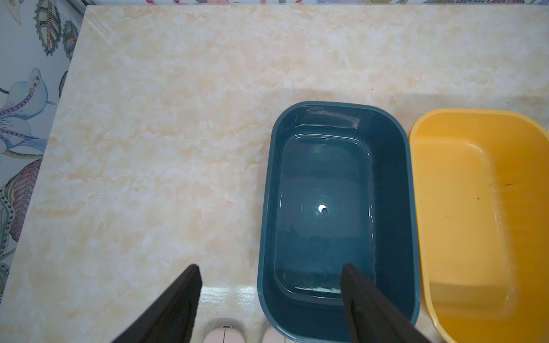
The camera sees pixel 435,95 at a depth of 31cm.
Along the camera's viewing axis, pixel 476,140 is 27cm out.
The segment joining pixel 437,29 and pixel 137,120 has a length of 54cm.
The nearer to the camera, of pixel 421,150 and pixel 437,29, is pixel 421,150.
